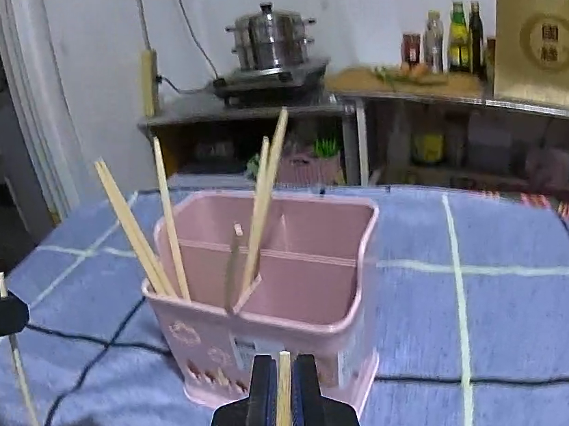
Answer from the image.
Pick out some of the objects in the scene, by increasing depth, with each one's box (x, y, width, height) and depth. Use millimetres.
pink plastic basket: [142, 191, 237, 224]; 273 mm
clear glass bottle: [423, 10, 22, 64]; 1237 mm
pink plastic basket: [276, 154, 67, 32]; 1267 mm

